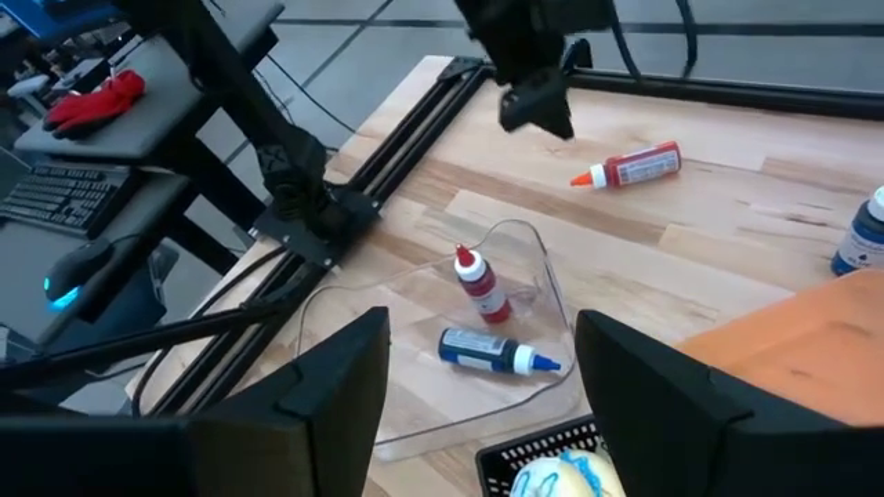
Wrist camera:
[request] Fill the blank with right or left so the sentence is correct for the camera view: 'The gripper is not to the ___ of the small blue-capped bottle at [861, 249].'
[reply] right
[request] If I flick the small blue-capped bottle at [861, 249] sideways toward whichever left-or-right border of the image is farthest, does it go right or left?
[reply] left
